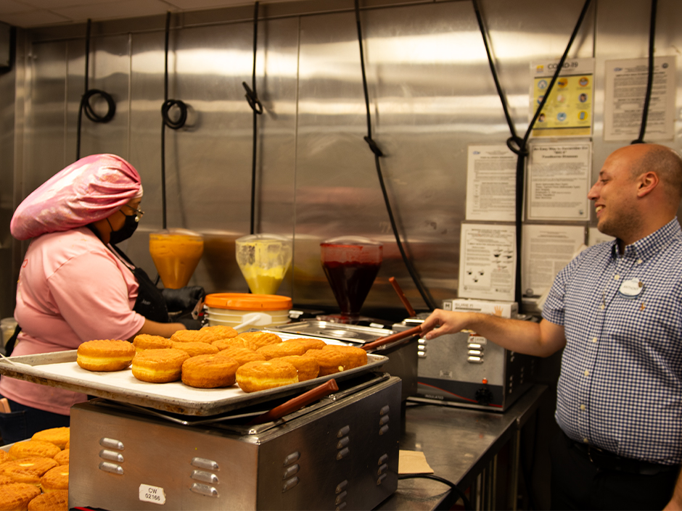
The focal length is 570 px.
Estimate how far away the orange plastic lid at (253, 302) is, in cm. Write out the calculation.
Endpoints: (205, 299), (292, 304)
Physical span ≈ 36.5 cm
Span in pixels = sqrt((292 - 205)^2 + (304 - 299)^2) = 87 px
Depth = focal length * physical span / span in pixels = 570 * 36.5 / 87 = 239.1 cm
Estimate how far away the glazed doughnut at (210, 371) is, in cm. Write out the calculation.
Endpoints: (181, 366), (238, 366)
Physical span ≈ 9.7 cm
Span in pixels = 238 - 181 = 57 px
Depth = focal length * physical span / span in pixels = 570 * 9.7 / 57 = 97.0 cm
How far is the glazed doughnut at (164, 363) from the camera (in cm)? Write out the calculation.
Endpoints: (133, 358), (189, 357)
Physical span ≈ 9.8 cm
Span in pixels = sqrt((189 - 133)^2 + (358 - 357)^2) = 56 px
Depth = focal length * physical span / span in pixels = 570 * 9.8 / 56 = 99.8 cm
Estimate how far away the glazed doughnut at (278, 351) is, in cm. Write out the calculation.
Endpoints: (258, 353), (304, 346)
Physical span ≈ 9.4 cm
Span in pixels = sqrt((304 - 258)^2 + (353 - 346)^2) = 47 px
Depth = focal length * physical span / span in pixels = 570 * 9.4 / 47 = 114.0 cm
